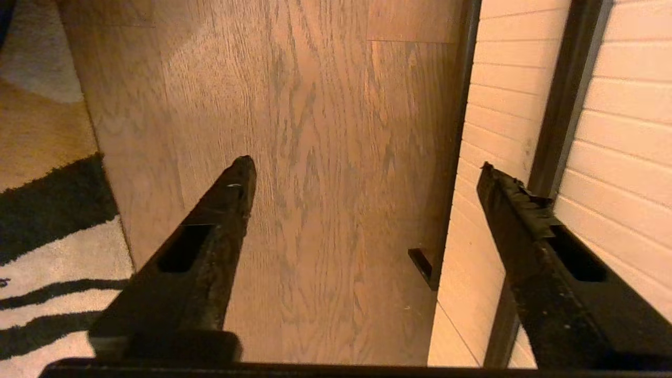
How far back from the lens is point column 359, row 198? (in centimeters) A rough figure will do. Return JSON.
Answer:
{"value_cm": 54}
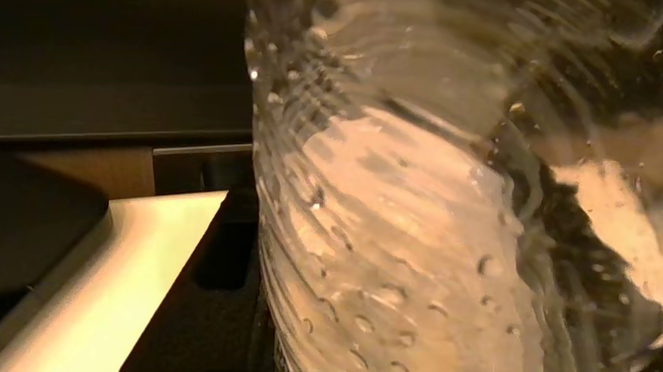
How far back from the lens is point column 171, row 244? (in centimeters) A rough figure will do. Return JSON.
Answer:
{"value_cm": 22}
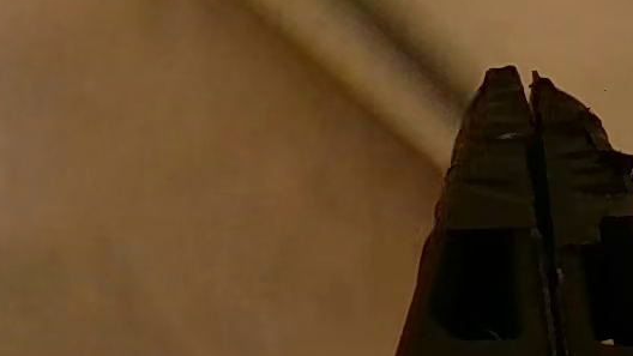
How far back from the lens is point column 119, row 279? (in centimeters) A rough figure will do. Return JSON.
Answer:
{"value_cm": 52}
